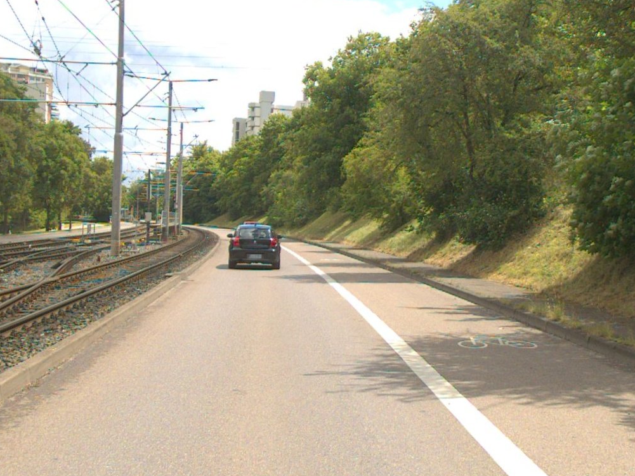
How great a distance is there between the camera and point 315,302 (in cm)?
2018

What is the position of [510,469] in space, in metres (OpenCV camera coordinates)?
(1.22, 1.40, 6.52)

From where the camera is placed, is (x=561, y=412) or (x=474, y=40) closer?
(x=561, y=412)

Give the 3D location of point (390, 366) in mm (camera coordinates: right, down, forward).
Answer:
(805, 1352, 11309)

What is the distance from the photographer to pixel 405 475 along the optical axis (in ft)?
21.1

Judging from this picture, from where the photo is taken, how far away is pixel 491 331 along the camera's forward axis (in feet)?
48.9

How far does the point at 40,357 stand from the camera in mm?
10371

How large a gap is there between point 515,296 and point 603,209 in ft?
8.01

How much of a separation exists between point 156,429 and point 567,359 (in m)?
5.96

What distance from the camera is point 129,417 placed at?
8.30 meters

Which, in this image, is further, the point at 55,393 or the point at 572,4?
the point at 572,4

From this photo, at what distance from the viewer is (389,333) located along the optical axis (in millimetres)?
14767

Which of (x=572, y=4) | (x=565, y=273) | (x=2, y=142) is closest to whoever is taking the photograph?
(x=572, y=4)

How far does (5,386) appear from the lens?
341 inches

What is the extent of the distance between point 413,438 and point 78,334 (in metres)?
6.26

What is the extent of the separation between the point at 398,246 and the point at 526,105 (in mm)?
17520

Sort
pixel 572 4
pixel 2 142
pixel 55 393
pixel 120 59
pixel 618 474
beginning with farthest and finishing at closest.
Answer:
pixel 2 142 → pixel 120 59 → pixel 572 4 → pixel 55 393 → pixel 618 474

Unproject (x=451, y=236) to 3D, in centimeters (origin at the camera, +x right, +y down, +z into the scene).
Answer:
(511, -4, 3892)

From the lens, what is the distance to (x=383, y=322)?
1632cm

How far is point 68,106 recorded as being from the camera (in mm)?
41153

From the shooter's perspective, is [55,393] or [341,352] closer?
[55,393]

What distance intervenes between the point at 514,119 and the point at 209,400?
2252 centimetres

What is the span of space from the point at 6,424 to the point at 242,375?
10.5ft
